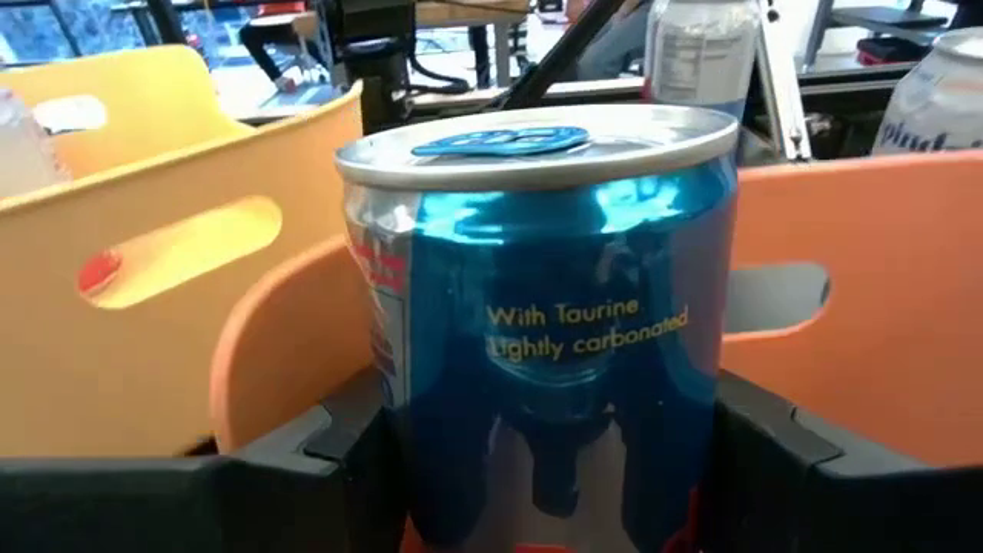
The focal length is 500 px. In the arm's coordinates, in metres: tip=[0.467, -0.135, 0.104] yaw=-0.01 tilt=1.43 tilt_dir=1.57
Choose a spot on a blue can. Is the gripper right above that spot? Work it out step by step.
Blue can: at (538, 307)
Spot straight below the gripper: (542, 368)
Gap right in the image ≈ -0.003 m
Gap up in the image ≈ -0.037 m, ignoring height (the point only appears above the landing spot because of the viewpoint)
Image right, in the arm's axes = (cos(yaw), sin(yaw)) = (cos(-0.01), sin(-0.01)) = (1.000, -0.010)
Image up, in the arm's axes = (-sin(yaw), cos(yaw)) = (0.010, 1.000)
Move = gap right · image right + gap up · image up = -0.003 · (1.000, -0.010) + (-0.037) · (0.010, 1.000) = (-0.003, -0.037) m
Goal = tip + move = (0.467, -0.135) + (-0.003, -0.037) = (0.464, -0.172) m
Distance to move = √((-0.003)² + (-0.037)²) = 0.037 m
Lined up (within 0.02 m)? 0.037 ≥ 0.02, so no
